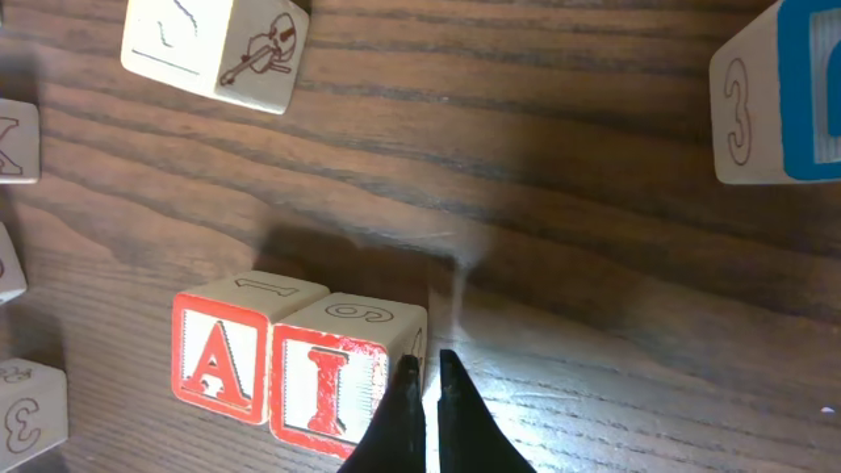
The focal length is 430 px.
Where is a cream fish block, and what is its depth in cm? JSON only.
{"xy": [24, 163], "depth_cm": 15.4}
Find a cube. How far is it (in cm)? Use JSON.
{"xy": [214, 46], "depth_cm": 9.5}
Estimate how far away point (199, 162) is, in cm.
13.7
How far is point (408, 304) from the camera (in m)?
0.120
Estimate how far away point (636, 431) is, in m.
0.106
